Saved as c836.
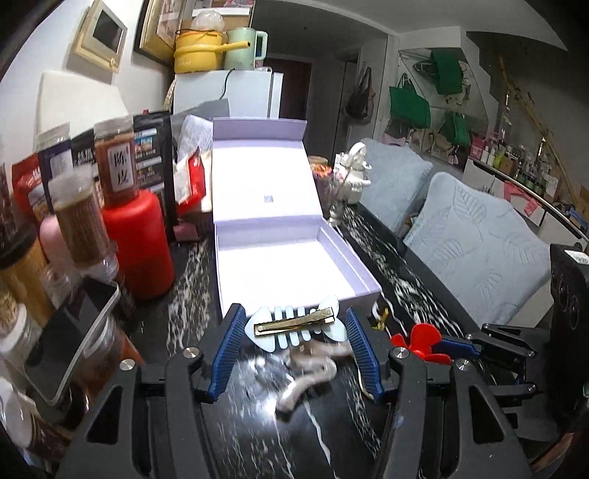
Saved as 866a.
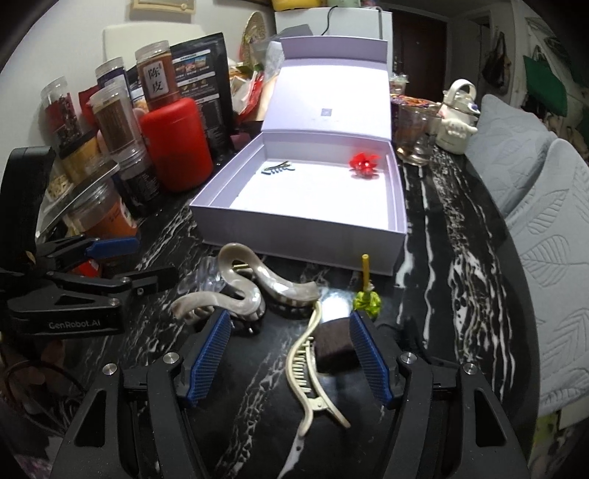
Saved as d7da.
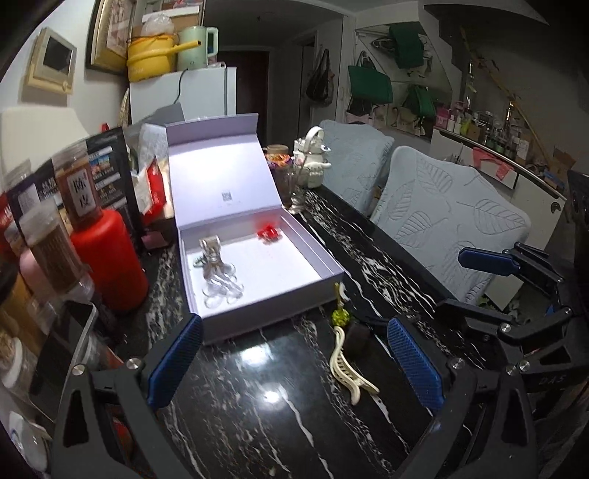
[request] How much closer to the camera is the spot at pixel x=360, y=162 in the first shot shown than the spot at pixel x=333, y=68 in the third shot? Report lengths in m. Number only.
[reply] 1.022
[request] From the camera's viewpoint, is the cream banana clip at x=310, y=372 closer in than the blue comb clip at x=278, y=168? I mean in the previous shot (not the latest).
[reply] Yes.
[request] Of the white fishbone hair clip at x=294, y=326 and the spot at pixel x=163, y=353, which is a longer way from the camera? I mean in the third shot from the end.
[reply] spot at pixel x=163, y=353
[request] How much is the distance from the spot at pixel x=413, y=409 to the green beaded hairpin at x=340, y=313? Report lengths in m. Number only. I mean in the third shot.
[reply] 0.174
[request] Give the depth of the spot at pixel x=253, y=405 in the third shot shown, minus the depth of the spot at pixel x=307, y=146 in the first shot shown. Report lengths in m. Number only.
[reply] -3.446
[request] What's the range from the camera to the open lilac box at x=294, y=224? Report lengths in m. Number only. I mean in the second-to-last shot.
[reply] 0.203
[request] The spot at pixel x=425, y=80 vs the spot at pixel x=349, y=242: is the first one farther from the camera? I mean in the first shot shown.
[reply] Yes.
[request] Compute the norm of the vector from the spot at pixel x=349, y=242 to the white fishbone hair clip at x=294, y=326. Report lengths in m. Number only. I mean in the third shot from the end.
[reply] 0.417
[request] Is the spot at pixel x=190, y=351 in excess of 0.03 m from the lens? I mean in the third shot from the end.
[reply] Yes.
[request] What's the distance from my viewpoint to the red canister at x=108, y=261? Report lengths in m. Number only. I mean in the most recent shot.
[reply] 0.240
